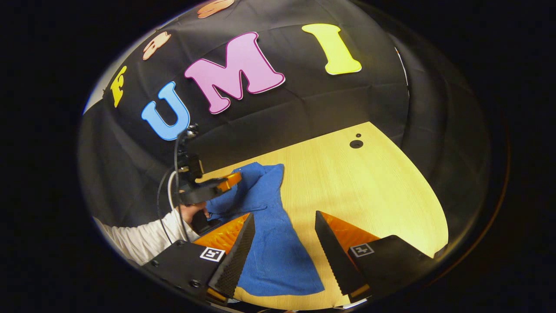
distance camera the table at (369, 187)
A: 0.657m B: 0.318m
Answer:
B: 0.318m
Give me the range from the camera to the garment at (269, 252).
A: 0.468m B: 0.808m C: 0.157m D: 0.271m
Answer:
D: 0.271m
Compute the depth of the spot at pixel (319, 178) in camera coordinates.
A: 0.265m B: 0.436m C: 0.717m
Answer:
B: 0.436m
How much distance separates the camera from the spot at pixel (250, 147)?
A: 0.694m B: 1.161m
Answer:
A: 0.694m
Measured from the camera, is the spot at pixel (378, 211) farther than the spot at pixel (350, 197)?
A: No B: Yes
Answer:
A: No
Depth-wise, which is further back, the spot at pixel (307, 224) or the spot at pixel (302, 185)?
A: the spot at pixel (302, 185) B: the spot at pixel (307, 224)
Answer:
A: the spot at pixel (302, 185)
